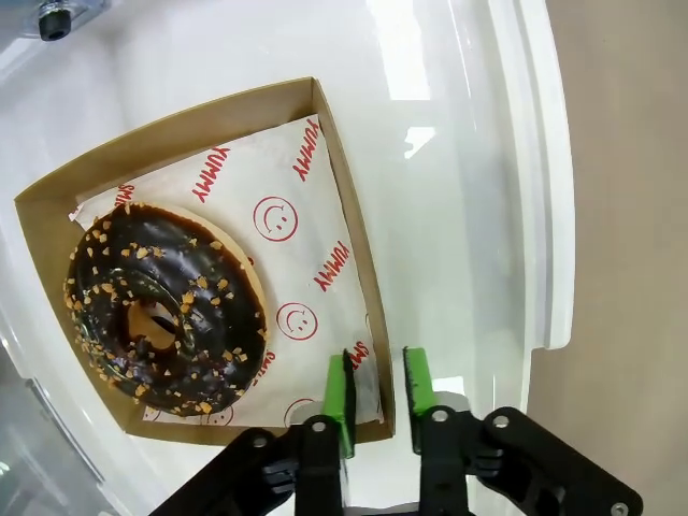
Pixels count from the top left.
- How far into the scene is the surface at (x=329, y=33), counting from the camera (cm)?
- About 11.7 centimeters.
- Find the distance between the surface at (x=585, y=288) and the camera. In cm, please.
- About 15.0 centimeters.
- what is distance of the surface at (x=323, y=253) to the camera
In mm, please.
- About 147 millimeters.
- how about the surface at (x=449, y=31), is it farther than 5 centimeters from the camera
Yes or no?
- Yes.
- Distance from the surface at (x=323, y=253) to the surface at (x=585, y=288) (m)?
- About 0.117 meters.
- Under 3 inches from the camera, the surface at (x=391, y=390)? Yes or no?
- No.
